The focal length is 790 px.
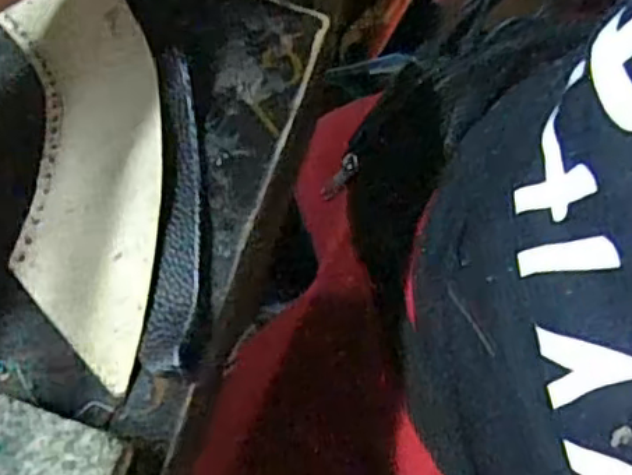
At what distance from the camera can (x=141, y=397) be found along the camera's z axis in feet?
0.910

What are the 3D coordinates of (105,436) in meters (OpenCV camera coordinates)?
(-0.068, 0.064, 0.255)

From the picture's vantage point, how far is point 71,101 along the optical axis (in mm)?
312

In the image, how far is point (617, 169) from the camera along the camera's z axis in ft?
0.841

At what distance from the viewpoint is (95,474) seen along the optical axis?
0.250 meters

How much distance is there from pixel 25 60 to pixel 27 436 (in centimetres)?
15.8

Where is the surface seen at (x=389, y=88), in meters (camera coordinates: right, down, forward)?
(0.040, -0.082, 0.437)

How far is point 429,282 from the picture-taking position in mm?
379

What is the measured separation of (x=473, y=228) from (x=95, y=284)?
16.3cm

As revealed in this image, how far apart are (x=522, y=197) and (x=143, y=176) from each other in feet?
0.473

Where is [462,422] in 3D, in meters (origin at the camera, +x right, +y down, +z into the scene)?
(0.062, 0.079, 0.344)

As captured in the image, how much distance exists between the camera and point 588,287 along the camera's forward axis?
27.3cm

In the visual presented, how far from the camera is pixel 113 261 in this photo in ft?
0.939

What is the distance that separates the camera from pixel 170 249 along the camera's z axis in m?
0.294

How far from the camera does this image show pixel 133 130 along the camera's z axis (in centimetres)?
30.7
